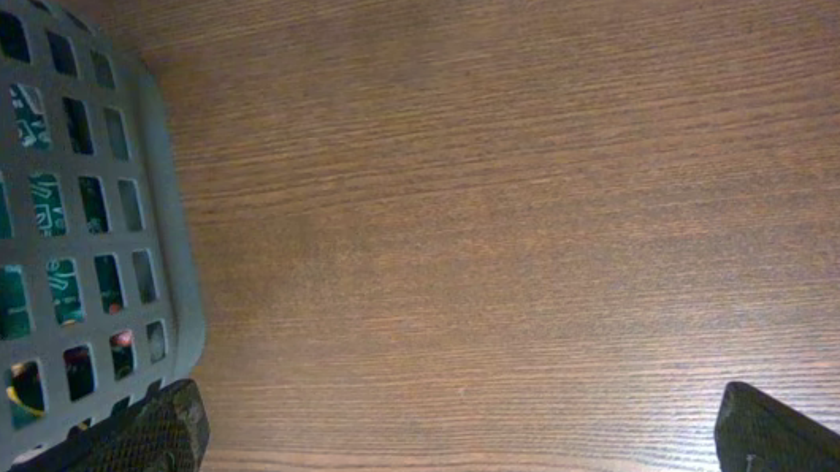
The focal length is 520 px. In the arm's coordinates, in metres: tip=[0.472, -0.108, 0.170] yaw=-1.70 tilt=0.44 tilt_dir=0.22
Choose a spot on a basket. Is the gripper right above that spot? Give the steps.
Basket: pixel (81, 314)
Where the gripper would land: (518, 277)
Offset right in the picture ~ -0.187 m
Offset up in the picture ~ -0.011 m
Picture right, in the arm's axes = (cos(yaw), sin(yaw)) = (cos(-1.70), sin(-1.70)) = (-0.129, -0.992)
Picture up, in the arm's axes = (-sin(yaw), cos(yaw)) = (0.992, -0.129)
Move = offset right * picture right + offset up * picture up = -0.187 * (-0.129, -0.992) + (-0.011) * (0.992, -0.129) = (0.013, 0.187) m
Target = tip + move = (0.472, -0.108) + (0.013, 0.187) = (0.485, 0.079) m
Distance to move = sqrt(0.013**2 + 0.187**2) = 0.187 m
Lined up (within 0.02 m)? 0.187 >= 0.02, so no
